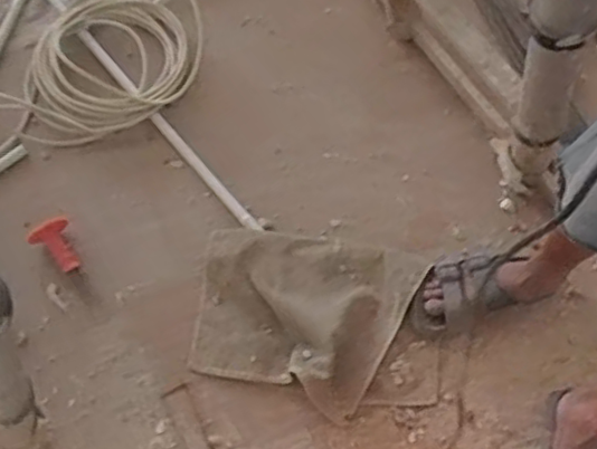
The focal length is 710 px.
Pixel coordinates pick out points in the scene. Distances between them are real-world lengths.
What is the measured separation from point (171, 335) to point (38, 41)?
66.2 cm

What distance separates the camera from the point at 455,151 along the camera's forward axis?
136.2cm

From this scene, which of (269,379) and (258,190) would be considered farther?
(258,190)

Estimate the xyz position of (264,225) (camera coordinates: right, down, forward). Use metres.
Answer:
(-0.062, 0.001, 1.285)

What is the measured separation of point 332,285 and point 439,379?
0.768 feet

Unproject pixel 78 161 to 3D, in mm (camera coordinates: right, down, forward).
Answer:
(-412, -118, 1322)

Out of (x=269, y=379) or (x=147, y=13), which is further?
(x=147, y=13)

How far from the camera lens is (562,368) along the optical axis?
46.89 inches

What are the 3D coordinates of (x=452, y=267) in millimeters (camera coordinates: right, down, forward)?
(260, 73, 1213)

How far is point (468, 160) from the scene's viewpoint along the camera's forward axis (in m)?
1.370

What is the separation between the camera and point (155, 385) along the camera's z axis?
3.861 ft

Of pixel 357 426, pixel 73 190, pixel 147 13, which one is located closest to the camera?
pixel 357 426

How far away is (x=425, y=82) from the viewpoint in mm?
1437

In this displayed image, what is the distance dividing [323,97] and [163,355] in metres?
0.589

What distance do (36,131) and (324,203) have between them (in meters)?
0.559

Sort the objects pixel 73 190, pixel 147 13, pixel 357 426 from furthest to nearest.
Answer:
pixel 147 13 → pixel 73 190 → pixel 357 426

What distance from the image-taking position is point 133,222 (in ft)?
4.194

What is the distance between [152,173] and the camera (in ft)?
4.301

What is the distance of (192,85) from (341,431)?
2.268 feet

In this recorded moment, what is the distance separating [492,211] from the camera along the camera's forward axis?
4.271 ft

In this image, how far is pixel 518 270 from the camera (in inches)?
47.83

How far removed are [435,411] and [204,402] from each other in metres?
0.377

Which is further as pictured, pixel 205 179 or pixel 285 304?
pixel 205 179
